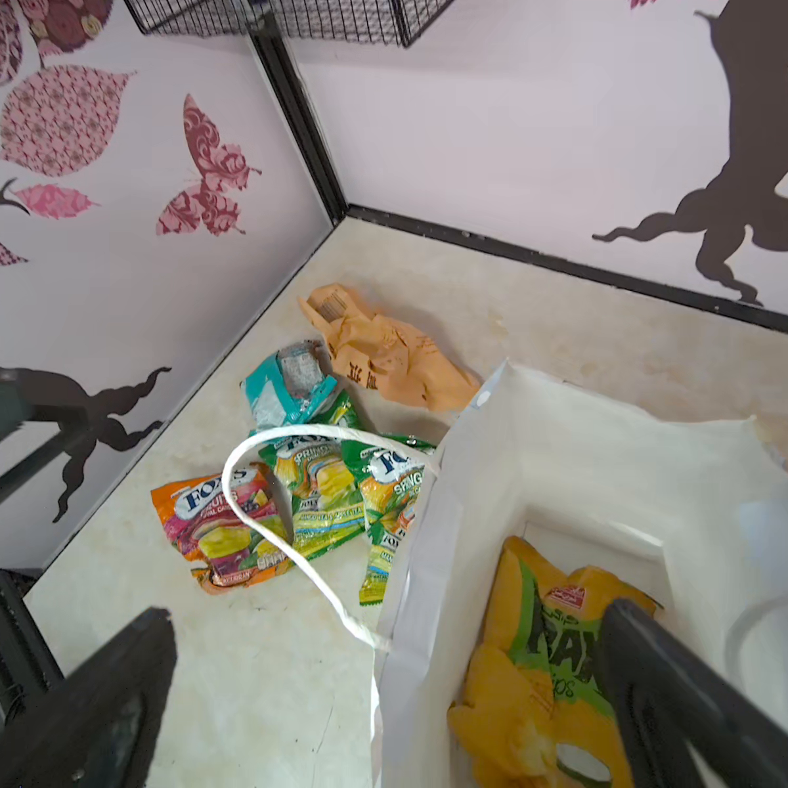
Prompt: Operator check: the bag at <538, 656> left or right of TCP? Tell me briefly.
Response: The answer is right.

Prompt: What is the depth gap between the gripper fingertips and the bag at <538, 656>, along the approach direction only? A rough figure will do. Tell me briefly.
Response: 15 cm from the fingertips.

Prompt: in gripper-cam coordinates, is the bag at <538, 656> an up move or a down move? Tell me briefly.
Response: Go down to aim at the bag at <538, 656>.

